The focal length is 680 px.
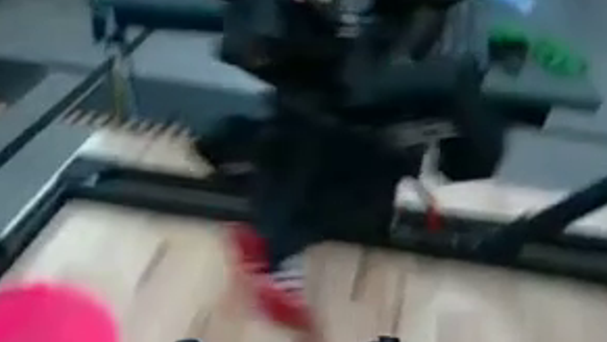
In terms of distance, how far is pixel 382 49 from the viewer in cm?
35.8

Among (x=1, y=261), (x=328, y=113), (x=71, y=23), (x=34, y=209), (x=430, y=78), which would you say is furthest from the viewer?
(x=71, y=23)

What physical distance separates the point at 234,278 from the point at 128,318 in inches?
4.79

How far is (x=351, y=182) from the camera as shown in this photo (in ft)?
1.111

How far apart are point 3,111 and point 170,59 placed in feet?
2.836

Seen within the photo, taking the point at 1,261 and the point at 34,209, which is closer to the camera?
the point at 1,261

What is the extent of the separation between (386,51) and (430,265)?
1.416 ft

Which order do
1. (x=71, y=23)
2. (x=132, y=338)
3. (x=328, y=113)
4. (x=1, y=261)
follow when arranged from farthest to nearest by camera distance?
(x=71, y=23) > (x=1, y=261) > (x=132, y=338) > (x=328, y=113)

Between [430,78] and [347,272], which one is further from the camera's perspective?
[347,272]

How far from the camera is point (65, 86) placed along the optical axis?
3.152 m

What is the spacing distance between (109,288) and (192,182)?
0.201 m

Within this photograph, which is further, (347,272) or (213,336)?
(347,272)

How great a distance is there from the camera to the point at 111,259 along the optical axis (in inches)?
28.10

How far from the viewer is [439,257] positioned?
758 mm

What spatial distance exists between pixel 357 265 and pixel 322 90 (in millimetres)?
422

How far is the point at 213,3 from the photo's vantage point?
103.4 centimetres

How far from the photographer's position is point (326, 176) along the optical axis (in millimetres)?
336

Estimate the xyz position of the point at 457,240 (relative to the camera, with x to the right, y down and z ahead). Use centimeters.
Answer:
(16.5, 7.8, 75.4)

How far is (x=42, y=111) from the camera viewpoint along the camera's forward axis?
9.603 ft

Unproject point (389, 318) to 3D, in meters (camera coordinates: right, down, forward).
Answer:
(0.083, 0.146, 0.667)

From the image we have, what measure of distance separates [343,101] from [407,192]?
0.511m

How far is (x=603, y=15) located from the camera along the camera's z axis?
4.198m

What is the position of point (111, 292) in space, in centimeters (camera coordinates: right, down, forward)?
(-19.7, 12.5, 66.9)
